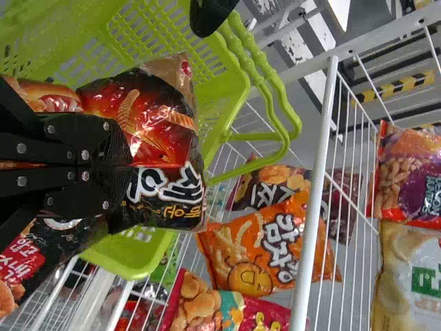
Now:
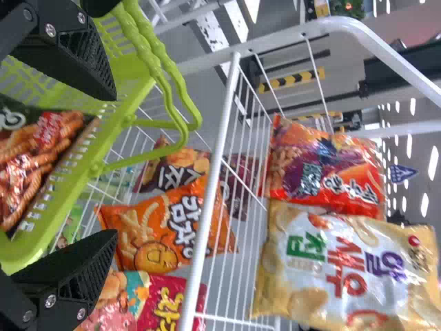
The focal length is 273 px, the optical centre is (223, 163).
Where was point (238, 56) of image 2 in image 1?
[336, 60]
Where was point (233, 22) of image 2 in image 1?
[319, 36]
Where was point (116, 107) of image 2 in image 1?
[210, 125]
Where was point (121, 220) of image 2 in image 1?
[215, 237]
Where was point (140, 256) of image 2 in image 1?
[234, 276]
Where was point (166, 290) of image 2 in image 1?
[261, 316]
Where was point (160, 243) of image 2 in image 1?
[254, 264]
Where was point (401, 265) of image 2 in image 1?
out of view
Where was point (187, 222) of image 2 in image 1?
[282, 243]
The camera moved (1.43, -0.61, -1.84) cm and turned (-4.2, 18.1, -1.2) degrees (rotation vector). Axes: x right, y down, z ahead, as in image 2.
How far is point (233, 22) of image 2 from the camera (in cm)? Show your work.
Same point in image 1: (319, 36)
Lens distortion: small
With the camera's turn undone = (319, 36) rotated by (4.2, -18.1, 1.2) degrees = (234, 20)
Parallax in y = 20 - 22 = -2 px, too small to triangulate
Depth ≈ 296.5 cm
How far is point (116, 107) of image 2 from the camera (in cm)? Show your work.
Same point in image 1: (210, 125)
Lens distortion: small
With the camera's turn undone = (210, 125) rotated by (4.2, -18.1, 1.2) degrees = (119, 100)
Parallax in y = 100 - 107 = -7 px, too small to triangulate
Depth ≈ 39.2 cm
